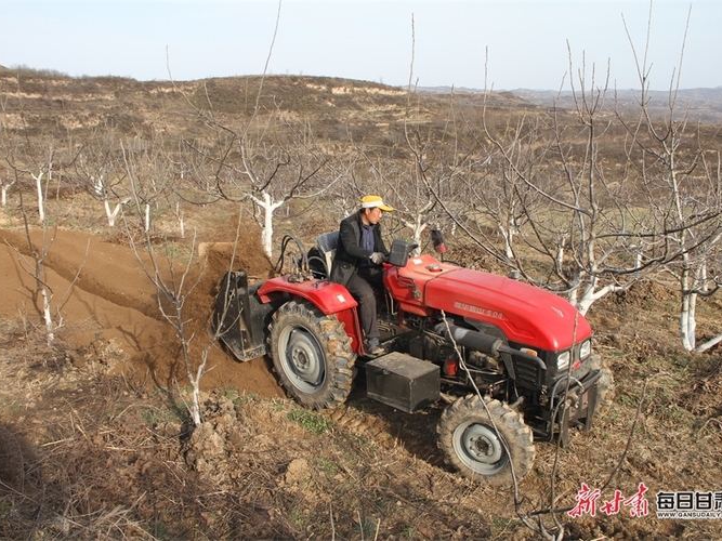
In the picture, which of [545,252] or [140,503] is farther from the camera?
[545,252]

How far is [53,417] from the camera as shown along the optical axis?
4.62 metres

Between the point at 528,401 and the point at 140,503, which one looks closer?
the point at 140,503

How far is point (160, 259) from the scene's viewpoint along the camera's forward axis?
34.2ft

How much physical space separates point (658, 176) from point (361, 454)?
230 inches

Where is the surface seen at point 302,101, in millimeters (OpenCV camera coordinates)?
(-5313, -15399, 51223)

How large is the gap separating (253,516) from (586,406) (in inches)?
100

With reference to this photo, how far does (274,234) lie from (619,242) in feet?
32.4

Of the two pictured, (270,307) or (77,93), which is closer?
(270,307)

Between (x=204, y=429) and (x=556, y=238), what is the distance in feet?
24.2

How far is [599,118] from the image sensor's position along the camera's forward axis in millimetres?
4463

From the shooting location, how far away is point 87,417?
459 centimetres

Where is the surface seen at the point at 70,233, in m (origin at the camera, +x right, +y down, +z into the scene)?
(-6.17, -0.79, 11.98)

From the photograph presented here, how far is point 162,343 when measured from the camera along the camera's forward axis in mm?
5975

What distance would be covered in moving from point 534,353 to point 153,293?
5966mm

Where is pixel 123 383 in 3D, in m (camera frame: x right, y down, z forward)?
(-2.23, 1.06, 5.31)

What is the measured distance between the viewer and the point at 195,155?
22.9 meters

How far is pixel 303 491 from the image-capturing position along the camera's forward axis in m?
3.93

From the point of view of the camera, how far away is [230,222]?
53.1 ft

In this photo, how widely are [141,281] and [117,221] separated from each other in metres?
7.88

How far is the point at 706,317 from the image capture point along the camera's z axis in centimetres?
937

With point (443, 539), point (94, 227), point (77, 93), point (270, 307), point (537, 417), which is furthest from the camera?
point (77, 93)

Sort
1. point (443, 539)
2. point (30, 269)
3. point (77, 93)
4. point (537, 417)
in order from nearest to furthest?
point (443, 539) < point (537, 417) < point (30, 269) < point (77, 93)
